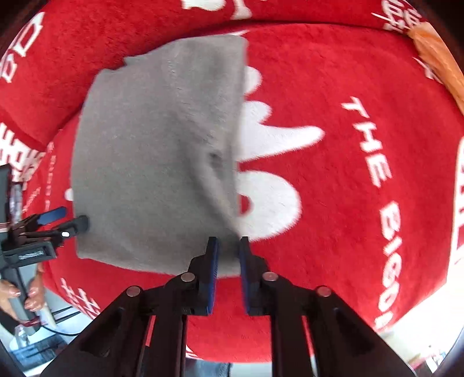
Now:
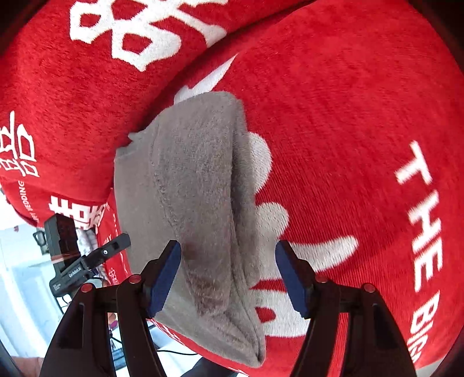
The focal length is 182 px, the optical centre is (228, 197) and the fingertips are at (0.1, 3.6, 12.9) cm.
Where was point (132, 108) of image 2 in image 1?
[155, 32]
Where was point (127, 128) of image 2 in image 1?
[133, 50]
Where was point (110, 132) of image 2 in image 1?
[117, 47]
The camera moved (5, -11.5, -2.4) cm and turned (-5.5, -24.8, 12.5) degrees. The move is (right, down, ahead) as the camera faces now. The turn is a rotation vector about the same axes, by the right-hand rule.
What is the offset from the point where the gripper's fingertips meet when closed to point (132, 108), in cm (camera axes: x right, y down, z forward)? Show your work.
In image 1: (155, 32)
Lens distortion: too large to triangulate
Estimated depth ≈ 21.0 cm
Right of the camera ≈ -13.6 cm
Down from the camera ≈ -12.6 cm
From the fingertips = (right, down, depth) - fingertips = (-13.6, -12.6, 21.0) - (0.1, 3.6, 12.9) = (-13.7, -16.2, 8.1) cm
Between the fingers? no
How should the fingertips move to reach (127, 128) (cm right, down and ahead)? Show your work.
In image 1: (133, 50)
Lens distortion: too large to triangulate
Estimated depth ≈ 24.8 cm
Right of the camera ≈ -16.5 cm
Down from the camera ≈ -11.3 cm
From the fingertips = (right, down, depth) - fingertips = (-16.5, -11.3, 24.8) - (0.1, 3.6, 12.9) = (-16.6, -14.9, 11.9) cm
Between the fingers? no
